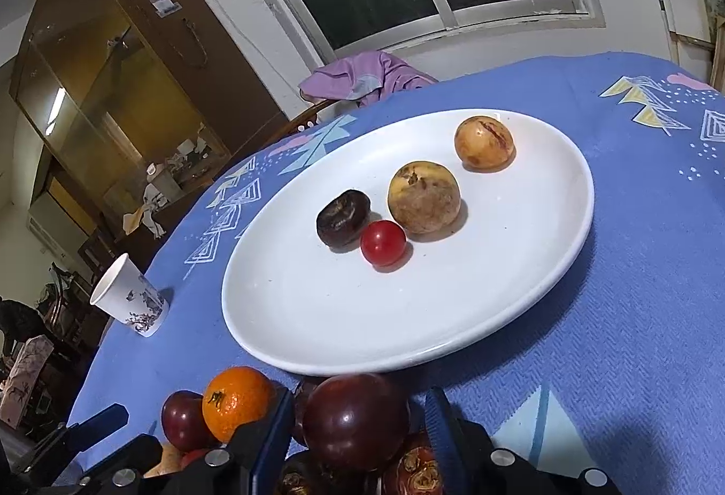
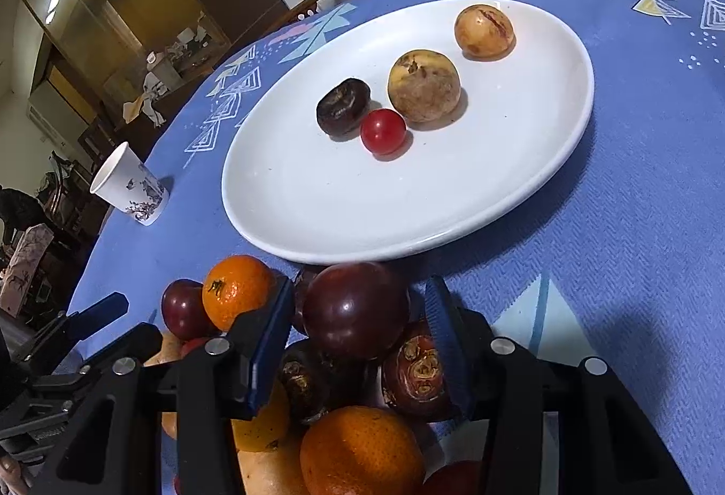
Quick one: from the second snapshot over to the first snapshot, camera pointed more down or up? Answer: up
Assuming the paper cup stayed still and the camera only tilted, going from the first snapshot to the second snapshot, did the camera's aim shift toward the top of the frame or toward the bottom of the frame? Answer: toward the bottom of the frame
